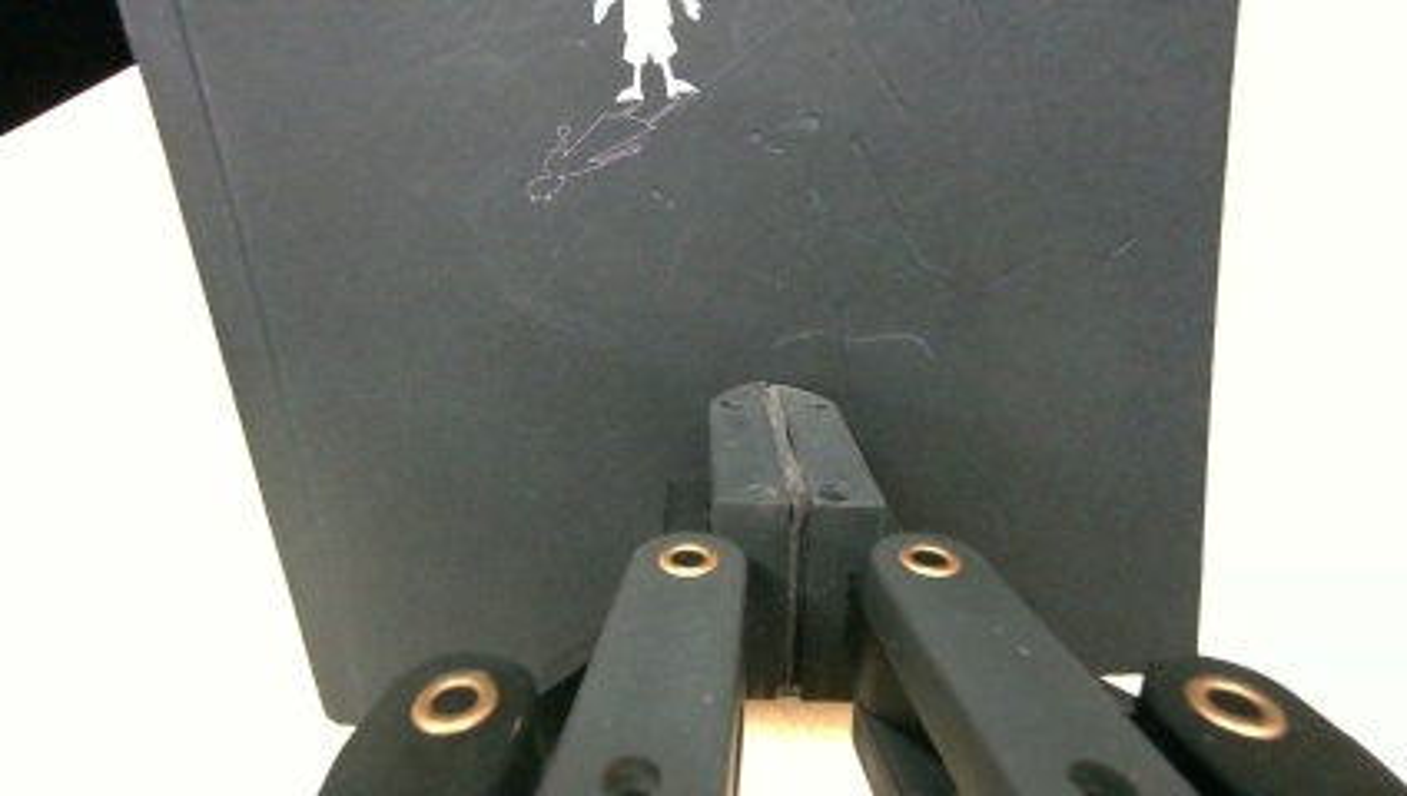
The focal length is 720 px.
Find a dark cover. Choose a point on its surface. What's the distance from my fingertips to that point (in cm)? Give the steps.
Where the fingertips would meet: at (759, 439), depth ~ 11.2 cm
Dark cover: at (897, 227), depth ~ 9.9 cm
Forward = object depth - fingertip depth = 9.9 - 11.2 = -1.3 cm
Right of the fingertips ~ 1.8 cm
Down from the fingertips ~ -3.0 cm
Distance = sqrt(forward**2 + right**2 + down**2) = sqrt((-1.3)**2 + 1.8**2 + (-3.0)**2) = 3.7 cm
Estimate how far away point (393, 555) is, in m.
0.125
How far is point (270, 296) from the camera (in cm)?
11.2
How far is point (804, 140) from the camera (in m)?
0.097
